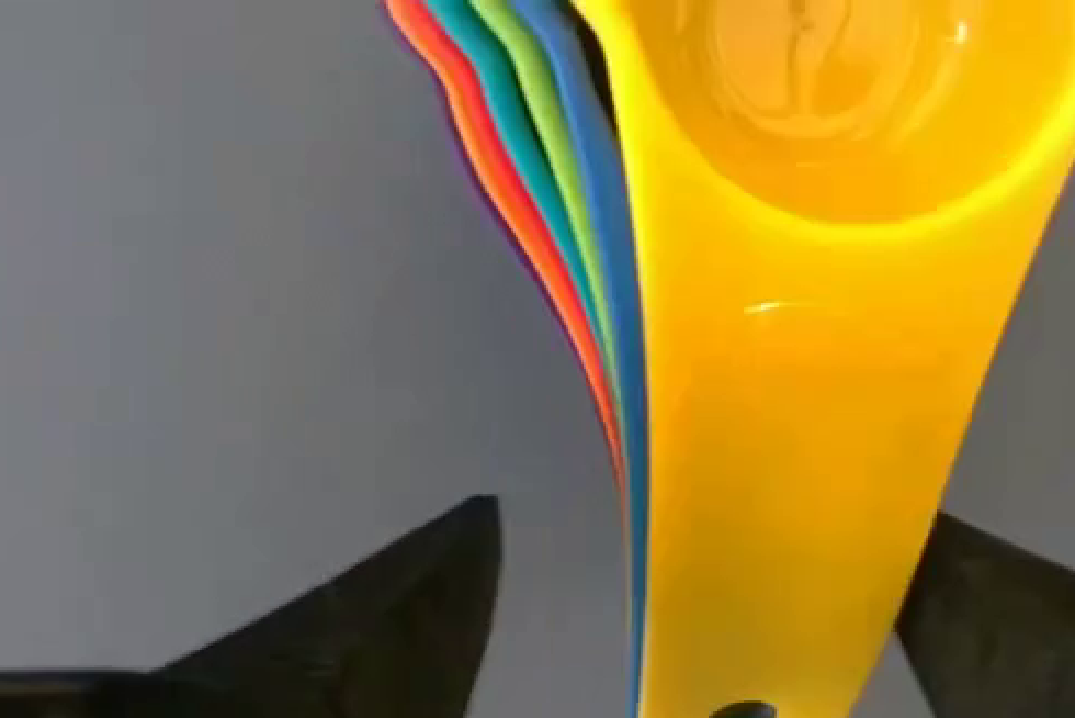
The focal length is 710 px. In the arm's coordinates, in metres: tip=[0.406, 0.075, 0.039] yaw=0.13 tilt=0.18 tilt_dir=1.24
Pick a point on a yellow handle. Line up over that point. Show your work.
Yellow handle: at (799, 506)
Spot straight below the gripper: (692, 525)
Error right in the picture ≈ 0.007 m
Error up in the picture ≈ 0.013 m
Picture right, in the arm's axes = (cos(yaw), sin(yaw)) = (cos(0.13), sin(0.13)) = (0.992, 0.130)
Picture up, in the arm's axes = (-sin(yaw), cos(yaw)) = (-0.130, 0.992)
Move = error right · picture right + error up · picture up = 0.007 · (0.992, 0.130) + 0.013 · (-0.130, 0.992) = (0.005, 0.014) m
New position = tip + move = (0.406, 0.075) + (0.005, 0.014) = (0.411, 0.089) m
Distance to move = √(0.005² + 0.014²) = 0.015 m
Lined up before the move (within 0.02 m)? 0.015 < 0.02, so yes
